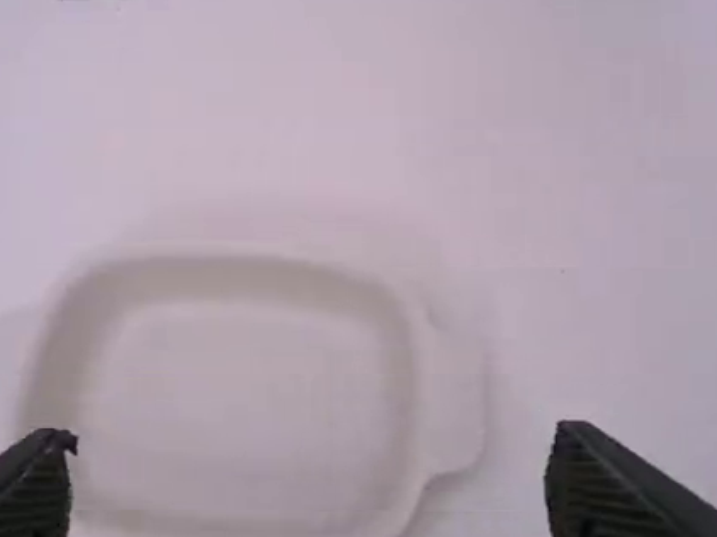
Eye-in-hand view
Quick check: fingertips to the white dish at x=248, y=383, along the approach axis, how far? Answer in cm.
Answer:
19.6cm
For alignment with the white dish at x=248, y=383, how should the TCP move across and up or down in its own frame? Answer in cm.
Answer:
left: 3.2cm / down: 14.9cm
